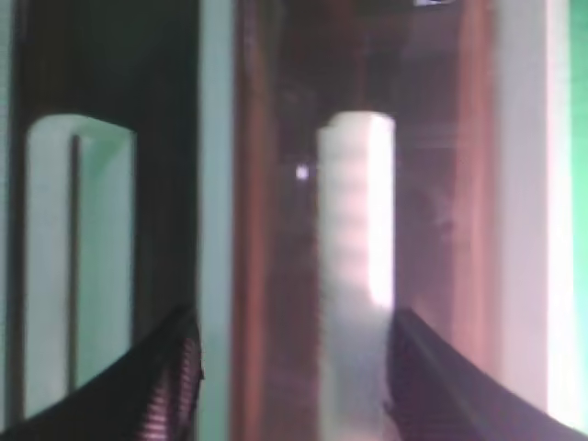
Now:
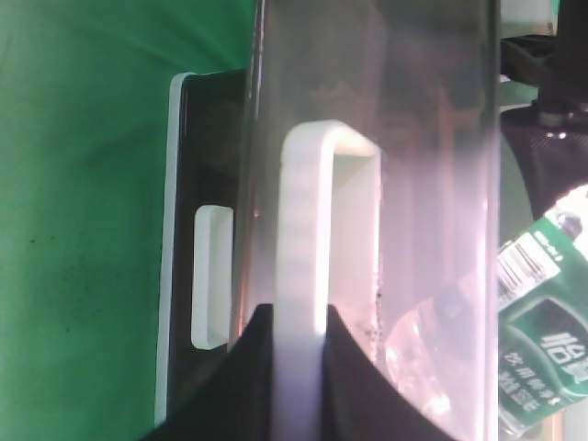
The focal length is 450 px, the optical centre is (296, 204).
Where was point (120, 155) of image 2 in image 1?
out of view
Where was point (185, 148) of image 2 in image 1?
out of view
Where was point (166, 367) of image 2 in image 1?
out of view
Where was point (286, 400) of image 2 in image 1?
moved
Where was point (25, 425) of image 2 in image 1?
out of view
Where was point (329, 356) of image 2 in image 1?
on the gripper
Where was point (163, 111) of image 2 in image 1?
out of view
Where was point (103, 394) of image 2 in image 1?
out of view
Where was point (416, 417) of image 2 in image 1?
on the gripper
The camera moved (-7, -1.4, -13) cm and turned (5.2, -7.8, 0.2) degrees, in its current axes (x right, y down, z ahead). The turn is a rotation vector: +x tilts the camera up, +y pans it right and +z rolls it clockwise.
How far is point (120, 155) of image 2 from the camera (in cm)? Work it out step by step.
Match in image 1: out of view, so can't triangulate
Depth ≈ 37.0 cm
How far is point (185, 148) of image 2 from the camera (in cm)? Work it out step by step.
Match in image 1: out of view, so can't triangulate
Depth ≈ 36.4 cm
